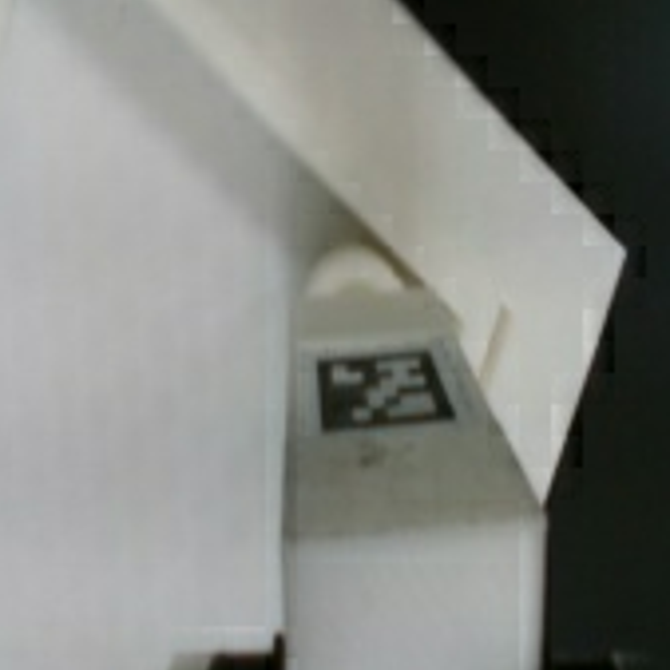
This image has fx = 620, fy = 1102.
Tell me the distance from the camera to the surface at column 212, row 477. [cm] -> 17.7 centimetres
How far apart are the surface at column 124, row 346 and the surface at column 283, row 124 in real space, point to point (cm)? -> 6.2 centimetres
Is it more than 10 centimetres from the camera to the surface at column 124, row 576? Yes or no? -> yes
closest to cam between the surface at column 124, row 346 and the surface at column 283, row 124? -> the surface at column 283, row 124
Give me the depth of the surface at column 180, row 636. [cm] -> 18.1 centimetres
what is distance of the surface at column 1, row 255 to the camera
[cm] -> 17.1 centimetres
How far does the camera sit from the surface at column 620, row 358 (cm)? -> 17.6 centimetres
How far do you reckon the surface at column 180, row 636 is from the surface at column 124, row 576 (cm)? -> 1.8 centimetres
